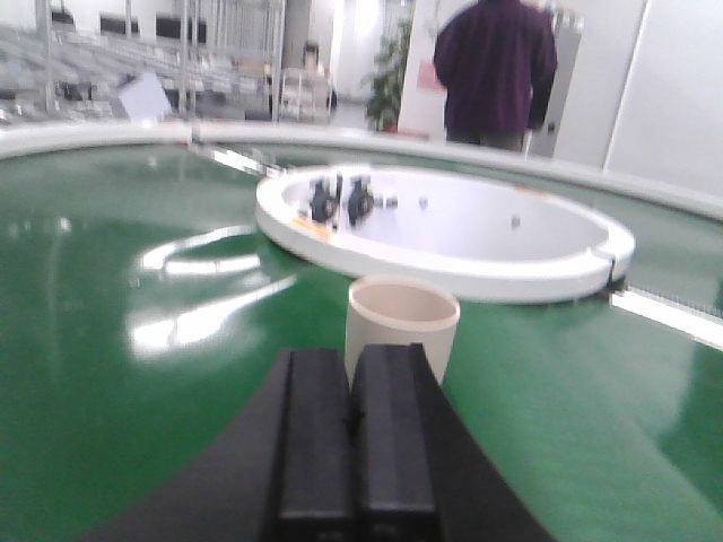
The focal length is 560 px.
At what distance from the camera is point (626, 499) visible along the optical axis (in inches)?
14.70

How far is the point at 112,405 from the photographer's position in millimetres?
396

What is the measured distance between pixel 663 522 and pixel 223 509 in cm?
38.4

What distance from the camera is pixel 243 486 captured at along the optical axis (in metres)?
0.078

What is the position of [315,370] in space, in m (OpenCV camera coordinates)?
(-0.007, 0.025, 0.113)

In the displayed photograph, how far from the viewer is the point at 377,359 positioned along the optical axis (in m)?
0.112

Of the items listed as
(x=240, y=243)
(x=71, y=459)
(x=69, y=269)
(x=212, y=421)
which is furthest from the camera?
(x=240, y=243)

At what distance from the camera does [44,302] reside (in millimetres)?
526

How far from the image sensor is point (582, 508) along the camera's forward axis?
0.362 m

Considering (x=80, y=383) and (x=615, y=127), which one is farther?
(x=615, y=127)

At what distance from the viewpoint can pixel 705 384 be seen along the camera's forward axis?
0.538 m

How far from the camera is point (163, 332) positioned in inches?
19.74

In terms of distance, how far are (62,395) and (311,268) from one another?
0.338 m

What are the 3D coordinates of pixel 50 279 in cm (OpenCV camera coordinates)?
(-30.6, 3.3, 57.1)

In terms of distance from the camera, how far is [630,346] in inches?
23.54

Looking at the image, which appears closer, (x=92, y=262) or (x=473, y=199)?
(x=92, y=262)

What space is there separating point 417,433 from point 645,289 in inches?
31.14

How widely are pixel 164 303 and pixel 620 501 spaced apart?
0.422 meters

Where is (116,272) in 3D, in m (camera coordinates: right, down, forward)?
(-0.254, 0.028, 0.607)

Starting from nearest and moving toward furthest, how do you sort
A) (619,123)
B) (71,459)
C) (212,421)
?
(71,459), (212,421), (619,123)

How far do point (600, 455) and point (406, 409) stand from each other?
38.1 cm

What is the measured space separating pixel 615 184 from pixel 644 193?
79mm
